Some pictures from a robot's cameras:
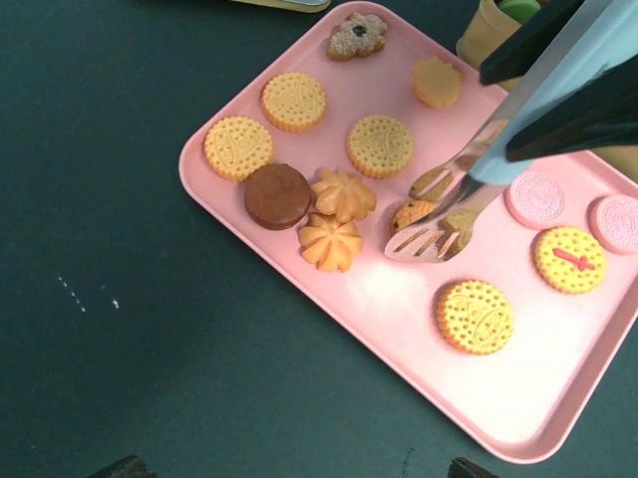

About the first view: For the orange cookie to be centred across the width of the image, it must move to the left.
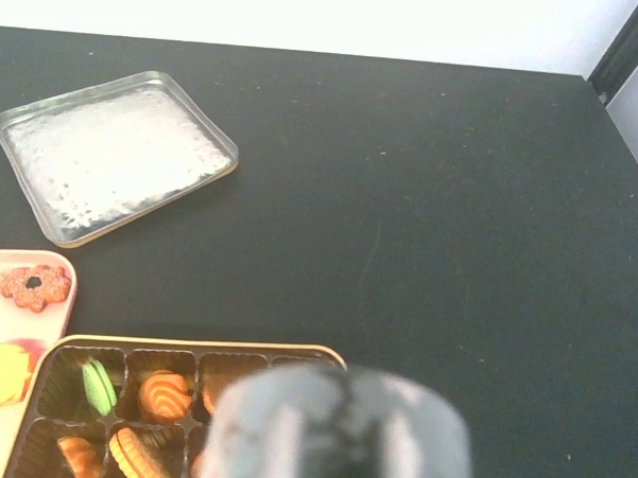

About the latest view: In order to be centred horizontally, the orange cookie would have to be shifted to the right.
